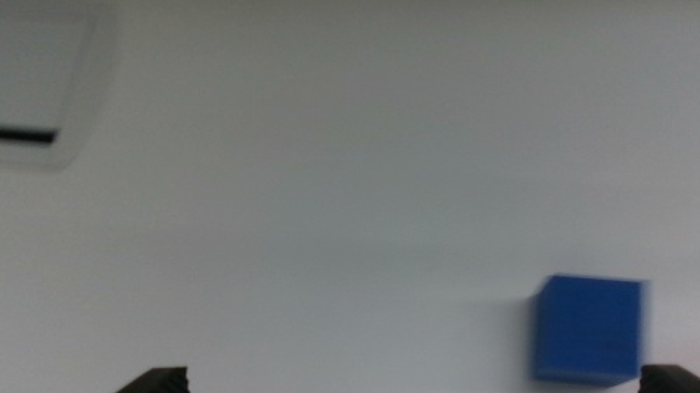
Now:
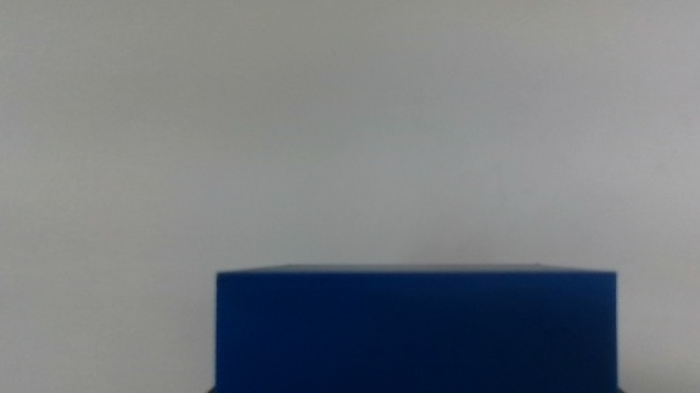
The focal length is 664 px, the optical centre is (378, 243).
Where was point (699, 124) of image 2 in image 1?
out of view
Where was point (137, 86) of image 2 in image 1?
[53, 370]
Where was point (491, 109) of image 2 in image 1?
[296, 386]
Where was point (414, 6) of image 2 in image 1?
[249, 318]
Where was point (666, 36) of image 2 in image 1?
[408, 339]
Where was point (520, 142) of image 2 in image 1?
out of view
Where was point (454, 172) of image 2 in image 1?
out of view
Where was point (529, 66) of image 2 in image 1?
[322, 358]
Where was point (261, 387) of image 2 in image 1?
on the gripper
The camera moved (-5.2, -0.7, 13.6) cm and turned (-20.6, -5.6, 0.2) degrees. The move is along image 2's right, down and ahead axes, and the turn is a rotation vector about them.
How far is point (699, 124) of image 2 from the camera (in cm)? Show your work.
In image 1: out of view, so can't triangulate
Estimated depth ≈ 25.0 cm
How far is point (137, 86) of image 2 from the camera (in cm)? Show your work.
In image 1: (53, 370)
Lens distortion: small
Without the rotation = (53, 370) rotated by (20.6, 5.6, -0.2) degrees = (131, 129)
Shift in y = 129 − 86 = 43 px
Pixels from centre = 129 − 243 = -114 px
Depth = (focal length × move down − pixels from centre × move ahead) ÷ shift = (664 × (-0.7) − (-114) × 13.6) ÷ 43 = (-464.8 − (-1550.4)) ÷ 43 = 1085.6 ÷ 43 = 25.2 cm
